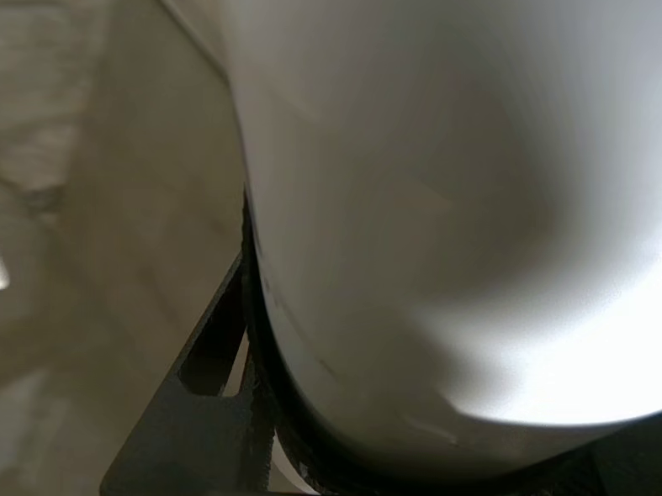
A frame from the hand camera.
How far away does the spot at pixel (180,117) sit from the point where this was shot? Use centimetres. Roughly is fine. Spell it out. fifty-one centimetres
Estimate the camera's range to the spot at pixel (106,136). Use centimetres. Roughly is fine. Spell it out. fifty-five centimetres
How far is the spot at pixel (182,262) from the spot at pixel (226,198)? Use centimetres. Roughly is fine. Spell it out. nine centimetres
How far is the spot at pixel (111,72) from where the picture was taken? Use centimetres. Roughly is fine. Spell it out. fifty-three centimetres
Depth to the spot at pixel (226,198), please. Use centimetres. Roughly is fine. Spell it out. fifty-one centimetres
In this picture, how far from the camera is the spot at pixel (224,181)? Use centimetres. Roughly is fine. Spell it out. fifty centimetres
